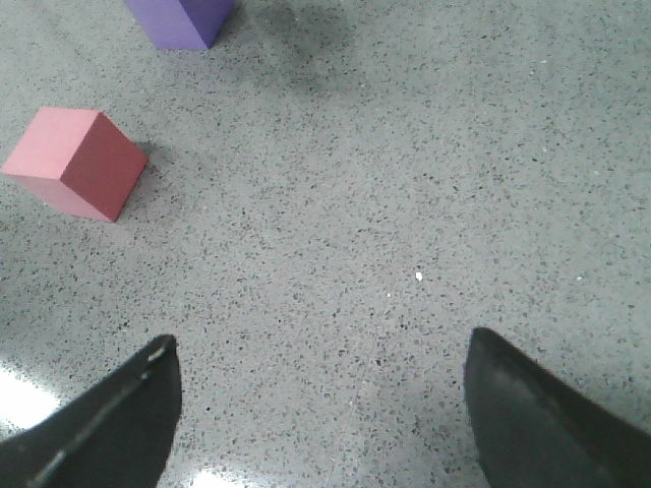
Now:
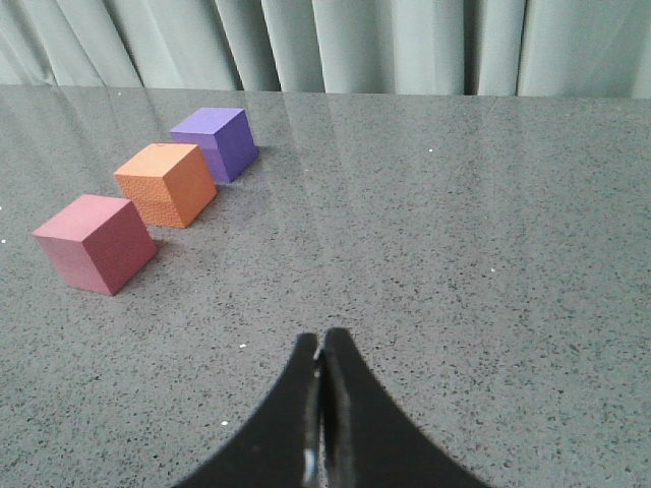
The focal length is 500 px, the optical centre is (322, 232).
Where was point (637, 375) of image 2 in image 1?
out of view
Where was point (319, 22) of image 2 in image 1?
out of view
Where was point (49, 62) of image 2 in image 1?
out of view
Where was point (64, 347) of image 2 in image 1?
[81, 290]
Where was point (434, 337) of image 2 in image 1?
[482, 247]
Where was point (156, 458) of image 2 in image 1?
[209, 409]
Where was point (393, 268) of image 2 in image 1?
[424, 160]
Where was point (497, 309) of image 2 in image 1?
[553, 205]
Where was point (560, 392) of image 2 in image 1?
[629, 308]
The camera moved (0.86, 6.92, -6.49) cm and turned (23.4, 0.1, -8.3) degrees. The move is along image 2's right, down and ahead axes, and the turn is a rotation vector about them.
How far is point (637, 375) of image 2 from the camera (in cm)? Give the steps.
Match in image 1: out of view, so can't triangulate
Estimated depth ≈ 28.1 cm
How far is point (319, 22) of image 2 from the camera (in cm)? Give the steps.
Match in image 1: out of view, so can't triangulate
Estimated depth ≈ 65.9 cm
